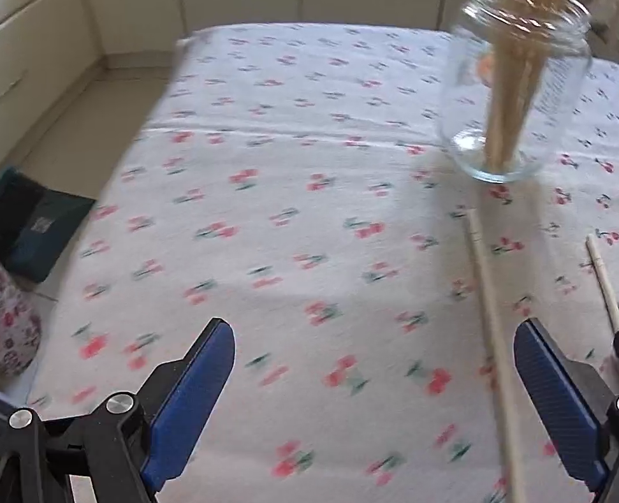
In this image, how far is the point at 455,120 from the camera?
215mm

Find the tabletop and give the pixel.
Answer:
(312, 109)

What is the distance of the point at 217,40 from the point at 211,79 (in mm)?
80

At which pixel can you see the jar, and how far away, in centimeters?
(516, 96), 18.2 centimeters

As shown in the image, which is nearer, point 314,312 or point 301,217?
point 314,312

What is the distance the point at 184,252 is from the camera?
0.668 ft

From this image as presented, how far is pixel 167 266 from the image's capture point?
0.199 meters

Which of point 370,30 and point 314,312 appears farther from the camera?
point 370,30

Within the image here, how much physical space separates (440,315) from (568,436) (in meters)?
0.111

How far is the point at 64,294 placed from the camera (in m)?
0.186

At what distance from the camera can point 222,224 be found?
0.706ft

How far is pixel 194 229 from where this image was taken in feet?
0.700

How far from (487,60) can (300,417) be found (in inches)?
7.64

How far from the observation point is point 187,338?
0.573ft

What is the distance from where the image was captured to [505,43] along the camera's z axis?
157mm

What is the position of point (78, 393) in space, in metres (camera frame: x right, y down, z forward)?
(-0.112, 0.068, 0.154)

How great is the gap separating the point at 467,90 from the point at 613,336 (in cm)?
16.1

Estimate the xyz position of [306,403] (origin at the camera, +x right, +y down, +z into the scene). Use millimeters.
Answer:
(-3, 64, 157)

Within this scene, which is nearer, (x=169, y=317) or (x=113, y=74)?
(x=169, y=317)
